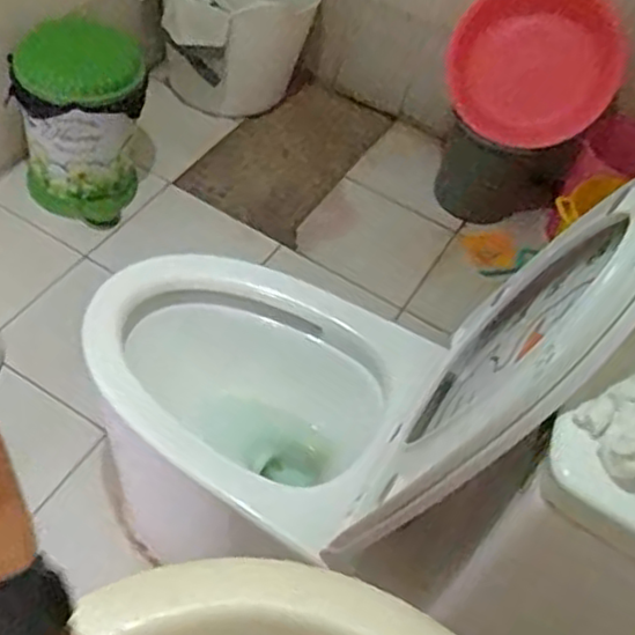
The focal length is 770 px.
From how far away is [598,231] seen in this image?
775mm

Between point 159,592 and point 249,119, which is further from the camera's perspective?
point 249,119

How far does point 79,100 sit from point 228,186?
0.461 m

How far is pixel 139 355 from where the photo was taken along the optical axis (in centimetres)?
110.5

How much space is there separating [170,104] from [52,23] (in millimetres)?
516

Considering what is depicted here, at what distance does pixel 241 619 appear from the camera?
46.5 centimetres

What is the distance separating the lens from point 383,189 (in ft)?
6.515

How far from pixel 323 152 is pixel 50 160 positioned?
0.701 metres

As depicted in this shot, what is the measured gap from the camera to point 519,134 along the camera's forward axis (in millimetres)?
1880

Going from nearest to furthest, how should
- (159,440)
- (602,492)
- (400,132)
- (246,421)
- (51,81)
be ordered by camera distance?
(602,492) → (159,440) → (246,421) → (51,81) → (400,132)

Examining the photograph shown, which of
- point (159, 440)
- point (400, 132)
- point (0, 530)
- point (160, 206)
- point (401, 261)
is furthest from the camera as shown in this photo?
point (400, 132)

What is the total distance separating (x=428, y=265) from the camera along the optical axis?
74.60 inches

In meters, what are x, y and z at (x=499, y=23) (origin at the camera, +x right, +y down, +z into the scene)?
(0.402, -0.656, 1.775)

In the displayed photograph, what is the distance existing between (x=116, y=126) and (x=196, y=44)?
37.3cm

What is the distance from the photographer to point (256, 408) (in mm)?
1119

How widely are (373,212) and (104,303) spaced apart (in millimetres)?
1093

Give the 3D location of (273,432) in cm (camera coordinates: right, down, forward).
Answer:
(-6.6, 16.8, 113.7)

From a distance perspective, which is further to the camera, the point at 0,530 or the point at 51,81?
the point at 51,81

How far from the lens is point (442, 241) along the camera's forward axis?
6.252 ft

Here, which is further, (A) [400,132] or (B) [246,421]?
(A) [400,132]

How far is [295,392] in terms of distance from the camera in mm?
1112

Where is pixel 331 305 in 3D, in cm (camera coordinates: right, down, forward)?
(1.8, -1.6, 109.1)

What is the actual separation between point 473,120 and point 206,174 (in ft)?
2.186
